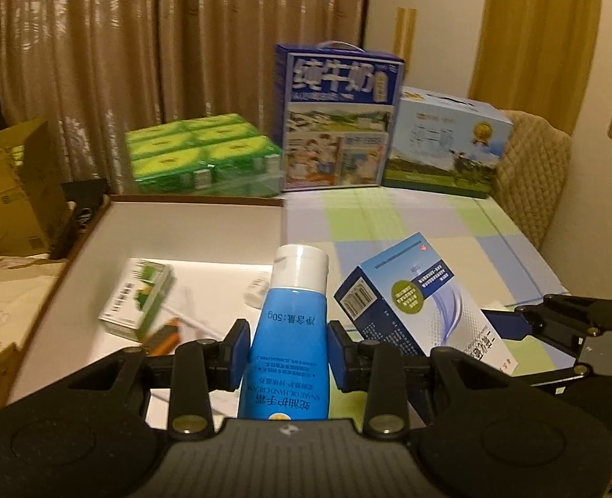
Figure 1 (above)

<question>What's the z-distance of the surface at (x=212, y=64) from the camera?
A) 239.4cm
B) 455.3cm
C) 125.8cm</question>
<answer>C)</answer>
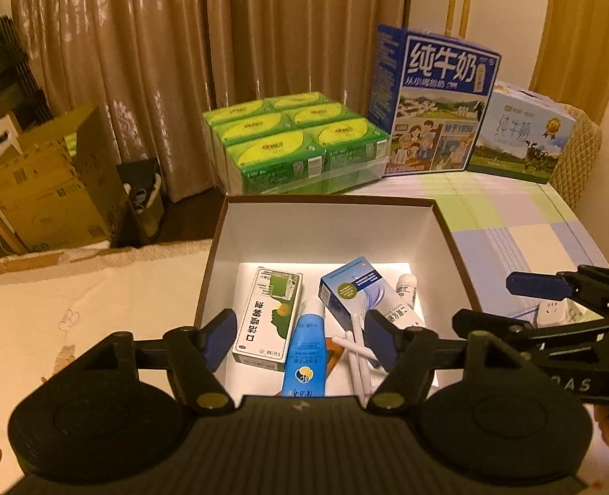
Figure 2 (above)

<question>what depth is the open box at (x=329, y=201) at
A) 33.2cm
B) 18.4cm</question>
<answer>A)</answer>
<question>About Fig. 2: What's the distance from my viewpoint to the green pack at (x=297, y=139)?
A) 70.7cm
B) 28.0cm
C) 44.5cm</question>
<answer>C)</answer>
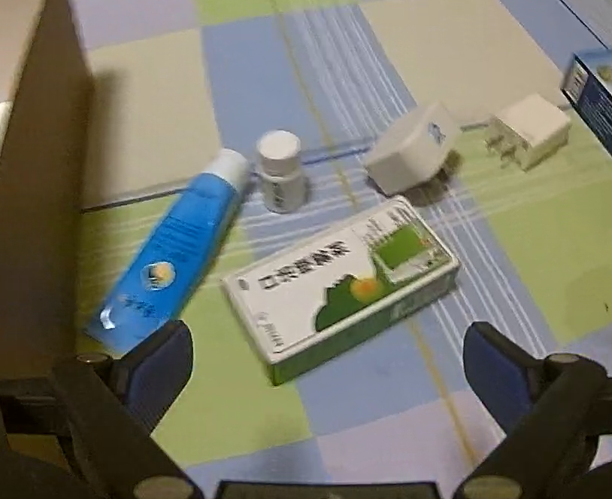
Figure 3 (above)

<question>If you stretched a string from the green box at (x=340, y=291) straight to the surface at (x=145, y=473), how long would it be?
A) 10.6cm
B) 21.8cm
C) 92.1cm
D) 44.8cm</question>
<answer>B)</answer>
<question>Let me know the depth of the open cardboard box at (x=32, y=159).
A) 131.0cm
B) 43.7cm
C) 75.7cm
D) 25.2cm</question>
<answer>D)</answer>
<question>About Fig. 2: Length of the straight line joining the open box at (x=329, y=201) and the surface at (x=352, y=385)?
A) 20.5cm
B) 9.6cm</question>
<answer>A)</answer>
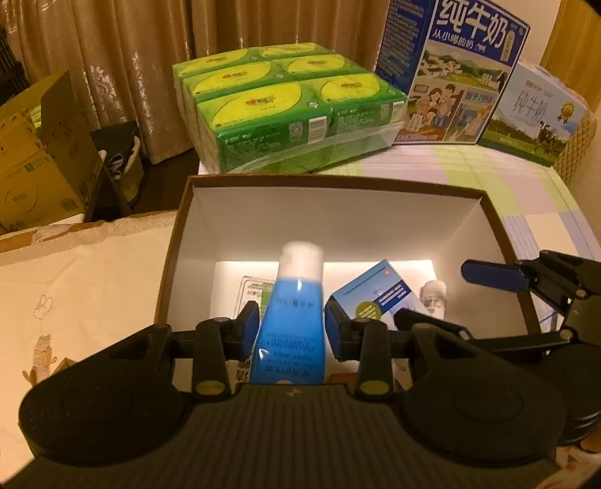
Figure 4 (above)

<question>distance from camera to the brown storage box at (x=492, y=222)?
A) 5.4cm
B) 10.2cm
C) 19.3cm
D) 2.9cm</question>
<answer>C)</answer>
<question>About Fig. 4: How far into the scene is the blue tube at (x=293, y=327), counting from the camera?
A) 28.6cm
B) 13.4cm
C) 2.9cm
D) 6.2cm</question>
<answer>B)</answer>
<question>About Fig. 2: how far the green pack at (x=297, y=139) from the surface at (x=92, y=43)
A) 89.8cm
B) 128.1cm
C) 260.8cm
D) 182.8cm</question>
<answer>B)</answer>
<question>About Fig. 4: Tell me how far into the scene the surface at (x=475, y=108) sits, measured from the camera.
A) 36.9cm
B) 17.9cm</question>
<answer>A)</answer>
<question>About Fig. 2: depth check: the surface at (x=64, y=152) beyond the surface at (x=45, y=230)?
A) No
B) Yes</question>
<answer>A)</answer>
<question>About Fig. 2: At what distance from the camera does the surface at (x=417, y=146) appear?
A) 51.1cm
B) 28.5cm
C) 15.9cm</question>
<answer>A)</answer>
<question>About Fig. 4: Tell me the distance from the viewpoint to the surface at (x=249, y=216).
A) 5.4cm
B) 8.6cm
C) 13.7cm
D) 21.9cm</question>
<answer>D)</answer>
